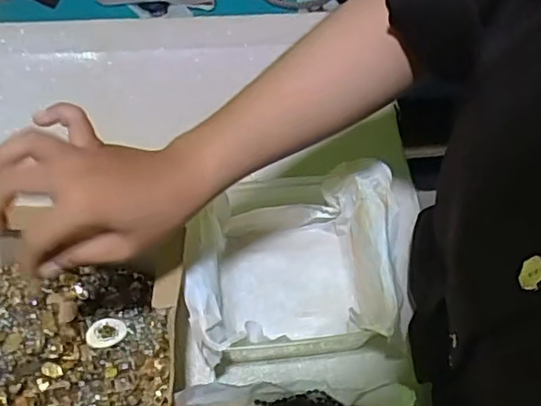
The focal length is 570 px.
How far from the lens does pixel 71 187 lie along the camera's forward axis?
0.358 m

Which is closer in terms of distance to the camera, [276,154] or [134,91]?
[276,154]

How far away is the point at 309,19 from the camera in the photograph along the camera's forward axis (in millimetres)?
740

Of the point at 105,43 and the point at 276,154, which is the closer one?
the point at 276,154

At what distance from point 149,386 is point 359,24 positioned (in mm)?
325

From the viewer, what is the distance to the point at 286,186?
1.808 feet

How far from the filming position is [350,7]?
401mm

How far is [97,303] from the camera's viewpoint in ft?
1.696

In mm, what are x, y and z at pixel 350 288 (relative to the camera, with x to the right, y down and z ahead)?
(79, 85, 555)

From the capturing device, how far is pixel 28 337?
493mm

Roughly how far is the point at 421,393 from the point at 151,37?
0.520 meters

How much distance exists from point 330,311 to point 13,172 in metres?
0.308

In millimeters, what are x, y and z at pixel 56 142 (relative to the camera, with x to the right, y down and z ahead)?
(-130, -35, 366)

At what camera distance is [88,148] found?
38.0cm

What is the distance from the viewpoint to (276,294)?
553 millimetres

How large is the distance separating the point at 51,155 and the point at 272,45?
411 millimetres

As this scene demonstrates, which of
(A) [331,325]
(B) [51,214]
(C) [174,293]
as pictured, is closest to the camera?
(B) [51,214]

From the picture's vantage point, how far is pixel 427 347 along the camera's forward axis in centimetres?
44.1

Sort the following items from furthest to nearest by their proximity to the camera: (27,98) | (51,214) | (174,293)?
1. (27,98)
2. (174,293)
3. (51,214)

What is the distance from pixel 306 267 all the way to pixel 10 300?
0.887ft

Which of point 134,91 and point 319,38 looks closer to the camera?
point 319,38

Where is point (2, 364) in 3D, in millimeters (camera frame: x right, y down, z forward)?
(-225, 138, 488)

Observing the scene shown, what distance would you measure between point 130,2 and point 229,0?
154 millimetres
